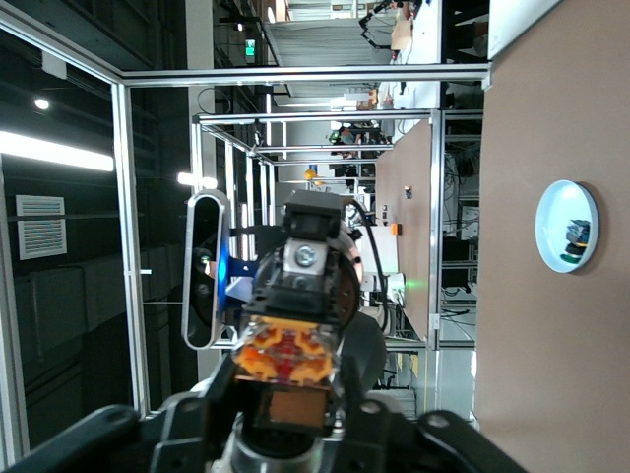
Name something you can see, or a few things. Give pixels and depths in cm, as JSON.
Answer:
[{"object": "switch", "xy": [578, 234], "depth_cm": 70.2}]

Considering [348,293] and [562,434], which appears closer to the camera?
[348,293]

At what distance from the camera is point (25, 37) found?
3.106 feet

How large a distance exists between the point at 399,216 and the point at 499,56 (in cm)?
165.8

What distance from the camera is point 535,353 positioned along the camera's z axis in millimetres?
892

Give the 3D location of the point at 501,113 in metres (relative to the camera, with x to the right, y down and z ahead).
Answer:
(0.520, -0.351, 1.069)

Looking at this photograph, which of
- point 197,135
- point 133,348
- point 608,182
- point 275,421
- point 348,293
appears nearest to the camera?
point 275,421

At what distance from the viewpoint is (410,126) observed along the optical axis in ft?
7.540

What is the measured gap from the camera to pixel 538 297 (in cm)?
87.3

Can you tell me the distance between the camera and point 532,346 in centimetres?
90.2

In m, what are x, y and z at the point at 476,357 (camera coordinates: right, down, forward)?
(0.526, 0.392, 1.248)

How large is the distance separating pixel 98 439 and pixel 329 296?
0.289 feet

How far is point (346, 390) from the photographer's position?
0.423 ft

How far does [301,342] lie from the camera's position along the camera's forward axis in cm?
13.4

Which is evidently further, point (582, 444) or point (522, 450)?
point (522, 450)

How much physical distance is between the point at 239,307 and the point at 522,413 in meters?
0.946

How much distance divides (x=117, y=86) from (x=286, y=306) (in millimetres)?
1398

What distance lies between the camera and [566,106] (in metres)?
0.770
